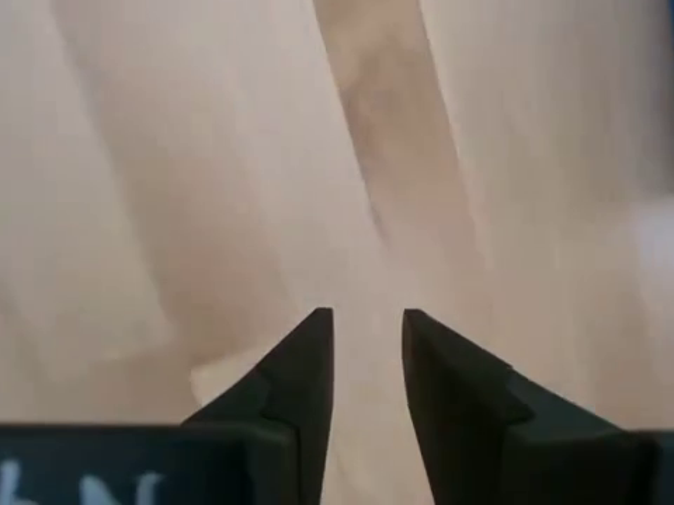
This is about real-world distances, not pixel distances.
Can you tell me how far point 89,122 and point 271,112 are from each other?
2.61 inches

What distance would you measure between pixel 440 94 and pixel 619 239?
0.129m

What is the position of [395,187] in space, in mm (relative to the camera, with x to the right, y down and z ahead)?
(25, -29, 200)

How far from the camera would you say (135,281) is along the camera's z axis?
0.548ft

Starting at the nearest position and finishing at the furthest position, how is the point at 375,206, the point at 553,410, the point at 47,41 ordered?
the point at 553,410, the point at 47,41, the point at 375,206

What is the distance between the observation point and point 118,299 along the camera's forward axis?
0.543 feet

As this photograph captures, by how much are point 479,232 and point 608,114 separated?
97 mm

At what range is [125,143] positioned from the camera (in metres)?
0.162

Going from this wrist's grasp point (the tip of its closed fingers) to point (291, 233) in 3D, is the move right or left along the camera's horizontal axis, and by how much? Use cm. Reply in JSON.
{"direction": "left", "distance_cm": 2.6}

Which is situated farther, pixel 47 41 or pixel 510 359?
pixel 510 359

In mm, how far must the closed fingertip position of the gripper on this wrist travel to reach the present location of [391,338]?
99

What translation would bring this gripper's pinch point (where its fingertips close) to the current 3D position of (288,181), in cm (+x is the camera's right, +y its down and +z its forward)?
(-2.7, -4.7, 7.4)

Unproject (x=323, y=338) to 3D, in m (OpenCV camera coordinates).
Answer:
(-0.003, 0.016, 0.086)

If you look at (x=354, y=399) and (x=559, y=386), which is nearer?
(x=354, y=399)

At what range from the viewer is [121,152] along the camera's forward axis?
6.38 inches

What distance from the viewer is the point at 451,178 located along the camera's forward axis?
0.683 ft

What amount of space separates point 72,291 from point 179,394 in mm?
56

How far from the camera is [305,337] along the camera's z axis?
86 mm

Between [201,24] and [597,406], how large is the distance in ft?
0.877

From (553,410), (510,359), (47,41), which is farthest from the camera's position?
(510,359)

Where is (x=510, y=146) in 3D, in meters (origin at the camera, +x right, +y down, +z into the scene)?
(0.082, -0.050, 0.217)

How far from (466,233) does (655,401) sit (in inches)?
6.33

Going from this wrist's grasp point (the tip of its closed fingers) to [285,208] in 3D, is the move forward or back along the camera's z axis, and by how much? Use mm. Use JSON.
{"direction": "forward", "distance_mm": 75}

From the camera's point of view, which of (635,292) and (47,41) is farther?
(635,292)

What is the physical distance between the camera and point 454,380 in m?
0.073

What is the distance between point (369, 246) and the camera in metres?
0.198

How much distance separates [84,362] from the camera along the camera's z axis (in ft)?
0.535
